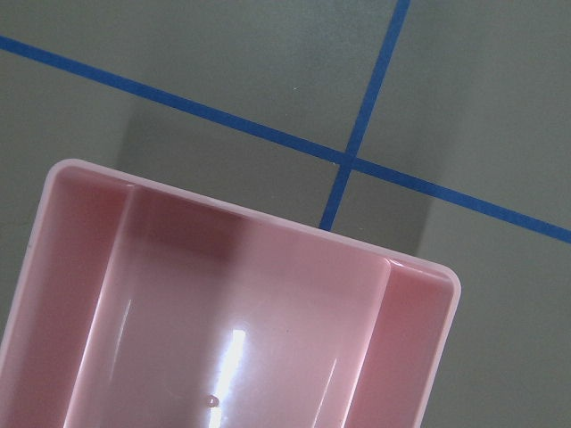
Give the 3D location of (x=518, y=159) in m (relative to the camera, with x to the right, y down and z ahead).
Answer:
(0.190, -0.044, 0.337)

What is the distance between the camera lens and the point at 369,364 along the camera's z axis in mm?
331

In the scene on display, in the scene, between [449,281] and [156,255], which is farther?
[156,255]

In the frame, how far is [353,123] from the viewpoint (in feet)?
1.094

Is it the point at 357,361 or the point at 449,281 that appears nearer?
the point at 449,281

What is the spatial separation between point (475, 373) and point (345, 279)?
135 millimetres

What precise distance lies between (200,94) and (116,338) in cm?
20.8

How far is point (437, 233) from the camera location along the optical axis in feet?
1.110

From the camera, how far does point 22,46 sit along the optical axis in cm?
32.6

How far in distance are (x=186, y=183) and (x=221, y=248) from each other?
60 millimetres

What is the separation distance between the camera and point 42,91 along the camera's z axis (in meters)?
0.328

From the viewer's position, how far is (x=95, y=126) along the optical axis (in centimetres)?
33.0

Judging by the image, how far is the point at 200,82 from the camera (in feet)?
1.082

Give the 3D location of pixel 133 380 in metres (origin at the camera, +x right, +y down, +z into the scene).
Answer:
(-0.124, 0.136, 0.334)

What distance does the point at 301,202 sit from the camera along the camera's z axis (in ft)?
1.099

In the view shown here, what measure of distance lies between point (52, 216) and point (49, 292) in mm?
54

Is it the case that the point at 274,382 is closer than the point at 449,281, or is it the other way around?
the point at 449,281

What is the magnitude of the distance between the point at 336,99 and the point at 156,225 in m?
0.177

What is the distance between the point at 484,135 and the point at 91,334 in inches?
14.09

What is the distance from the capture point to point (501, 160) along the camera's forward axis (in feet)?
1.105

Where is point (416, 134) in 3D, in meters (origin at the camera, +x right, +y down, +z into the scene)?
(0.105, -0.064, 0.335)
